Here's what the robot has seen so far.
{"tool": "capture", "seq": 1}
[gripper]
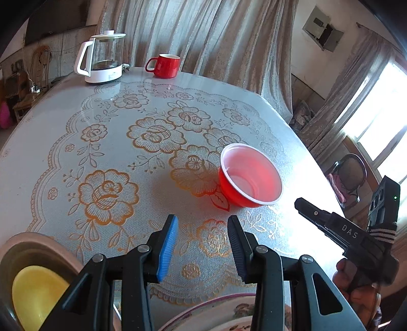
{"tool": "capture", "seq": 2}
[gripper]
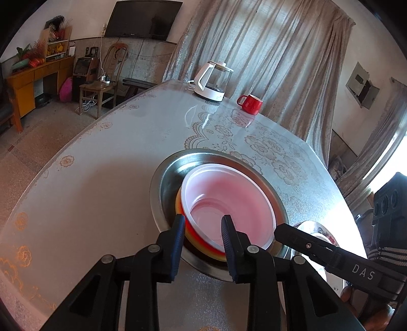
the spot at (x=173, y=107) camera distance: 42.3 centimetres
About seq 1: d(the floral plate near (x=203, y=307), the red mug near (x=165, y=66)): 62.1 centimetres
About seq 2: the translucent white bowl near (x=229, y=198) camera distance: 20.5 centimetres
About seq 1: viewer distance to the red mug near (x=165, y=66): 43.3 centimetres
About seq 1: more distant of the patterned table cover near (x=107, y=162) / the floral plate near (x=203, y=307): the patterned table cover
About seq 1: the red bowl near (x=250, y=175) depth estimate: 27.6 centimetres
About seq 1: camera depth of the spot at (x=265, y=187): 25.2 centimetres
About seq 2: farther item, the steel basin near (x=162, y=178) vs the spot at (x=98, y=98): the spot at (x=98, y=98)
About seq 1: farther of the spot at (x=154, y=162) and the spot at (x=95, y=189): the spot at (x=154, y=162)
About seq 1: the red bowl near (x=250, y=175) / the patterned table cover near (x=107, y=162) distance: 24.6 centimetres
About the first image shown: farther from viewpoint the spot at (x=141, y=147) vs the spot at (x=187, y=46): the spot at (x=187, y=46)
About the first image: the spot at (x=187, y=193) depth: 22.8 centimetres
